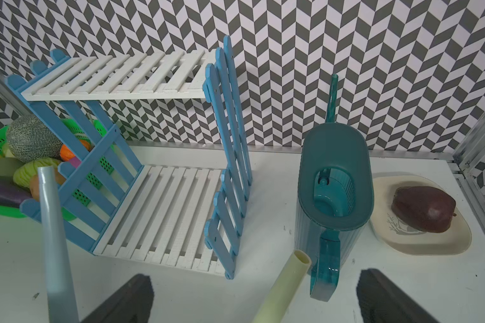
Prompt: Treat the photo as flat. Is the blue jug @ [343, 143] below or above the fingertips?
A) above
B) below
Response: A

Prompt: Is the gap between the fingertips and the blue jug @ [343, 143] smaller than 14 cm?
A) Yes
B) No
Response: B

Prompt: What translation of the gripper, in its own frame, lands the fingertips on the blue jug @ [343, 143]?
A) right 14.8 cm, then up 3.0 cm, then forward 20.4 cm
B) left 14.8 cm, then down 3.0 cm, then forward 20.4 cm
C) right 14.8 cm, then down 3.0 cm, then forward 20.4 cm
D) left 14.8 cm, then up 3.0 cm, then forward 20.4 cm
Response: C

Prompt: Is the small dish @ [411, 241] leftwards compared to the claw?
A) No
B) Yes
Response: A

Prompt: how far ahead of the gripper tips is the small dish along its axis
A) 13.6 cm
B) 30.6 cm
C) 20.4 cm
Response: C

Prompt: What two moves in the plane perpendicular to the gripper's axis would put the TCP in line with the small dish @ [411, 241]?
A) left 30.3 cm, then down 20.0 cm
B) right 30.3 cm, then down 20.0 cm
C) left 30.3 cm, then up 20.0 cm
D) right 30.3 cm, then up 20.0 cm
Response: B

